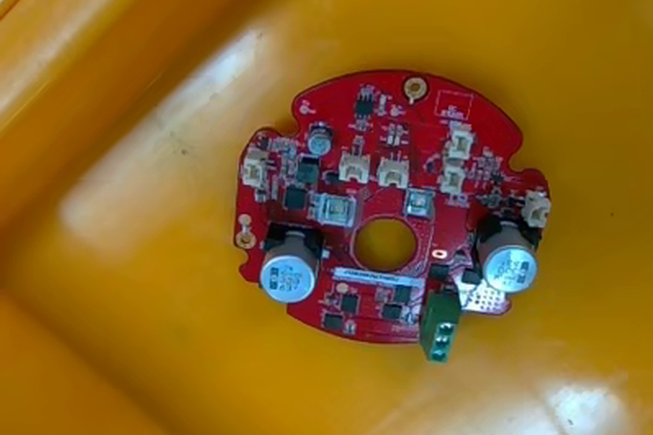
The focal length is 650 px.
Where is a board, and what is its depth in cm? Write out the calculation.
Pixel: (390, 213)
Endpoints: (240, 170), (537, 243)
Apparent size = √((537 − 240)² + (243 − 170)²) = 306 px
Physical size ≈ 8.7 cm
Distance from the camera = focal length × physical size / apparent size = 650 × 8.7 / 306 = 18.5 cm
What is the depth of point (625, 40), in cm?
18.9
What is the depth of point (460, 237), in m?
0.194
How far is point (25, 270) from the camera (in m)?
0.204
